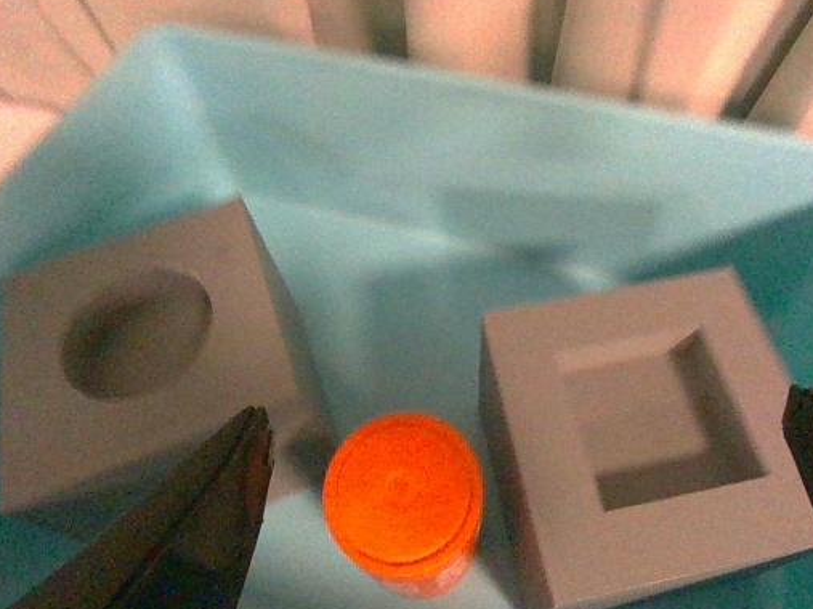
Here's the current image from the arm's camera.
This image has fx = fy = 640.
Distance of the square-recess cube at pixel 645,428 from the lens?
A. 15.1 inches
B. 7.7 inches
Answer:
B
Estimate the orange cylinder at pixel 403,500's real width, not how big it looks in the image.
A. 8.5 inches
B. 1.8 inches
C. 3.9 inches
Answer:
B
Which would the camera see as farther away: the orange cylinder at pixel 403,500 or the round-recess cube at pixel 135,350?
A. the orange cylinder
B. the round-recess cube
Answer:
B
